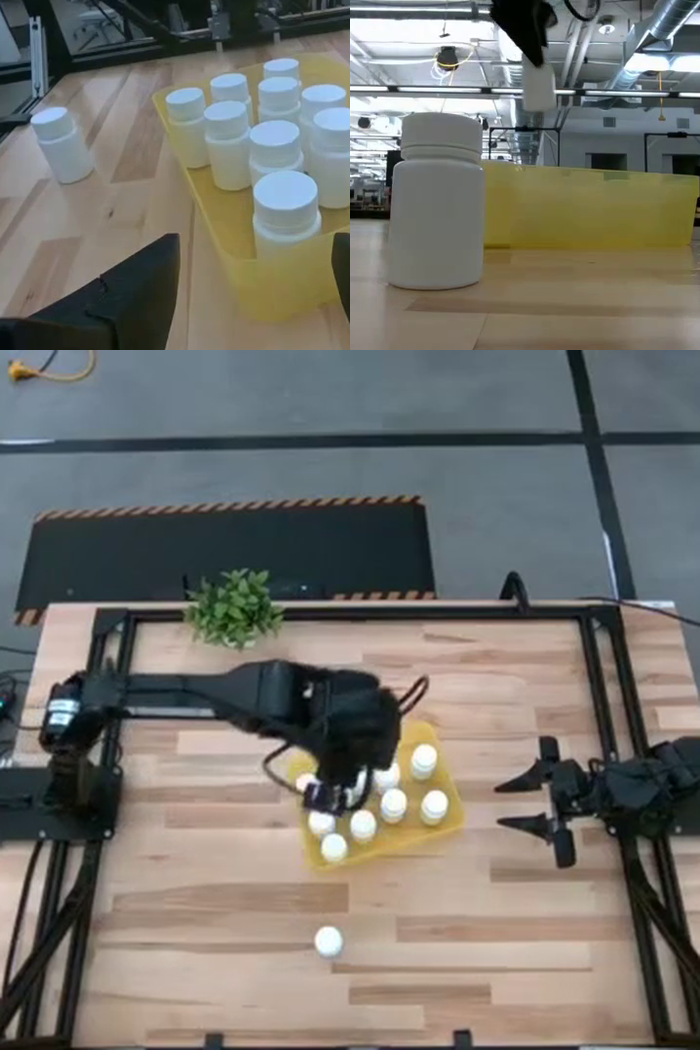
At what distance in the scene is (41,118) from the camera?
0.363m

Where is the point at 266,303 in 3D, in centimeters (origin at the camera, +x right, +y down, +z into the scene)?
(5.1, 7.2, 19.3)

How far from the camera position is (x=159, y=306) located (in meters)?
0.083

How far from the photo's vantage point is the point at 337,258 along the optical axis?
96 mm

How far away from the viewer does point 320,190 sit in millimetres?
264

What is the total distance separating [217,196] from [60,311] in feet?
0.861

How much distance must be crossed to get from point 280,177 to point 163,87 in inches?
16.07

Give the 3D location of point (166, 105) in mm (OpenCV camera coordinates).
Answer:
(-6, -64, 337)

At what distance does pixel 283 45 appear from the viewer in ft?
2.083

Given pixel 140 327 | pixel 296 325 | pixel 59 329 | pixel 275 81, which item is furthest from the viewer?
pixel 275 81

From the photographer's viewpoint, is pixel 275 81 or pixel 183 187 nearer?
pixel 275 81

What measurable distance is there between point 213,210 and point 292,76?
15.3 cm

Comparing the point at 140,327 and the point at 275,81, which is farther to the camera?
the point at 275,81

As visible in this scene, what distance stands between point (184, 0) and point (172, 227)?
1.116 metres

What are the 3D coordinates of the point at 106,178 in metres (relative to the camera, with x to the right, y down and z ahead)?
(-0.069, 0.004, 0.386)

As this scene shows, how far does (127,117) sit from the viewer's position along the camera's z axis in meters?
0.506

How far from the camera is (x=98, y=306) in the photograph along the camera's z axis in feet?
0.209

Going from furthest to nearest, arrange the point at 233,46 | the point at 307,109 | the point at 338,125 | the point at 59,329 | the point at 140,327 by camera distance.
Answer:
the point at 233,46 > the point at 307,109 > the point at 338,125 > the point at 140,327 > the point at 59,329

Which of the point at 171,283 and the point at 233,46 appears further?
the point at 233,46

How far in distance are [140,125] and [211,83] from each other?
16.0 cm

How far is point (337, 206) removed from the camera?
26.4 cm

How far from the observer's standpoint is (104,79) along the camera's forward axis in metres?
0.673

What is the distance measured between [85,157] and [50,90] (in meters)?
0.349
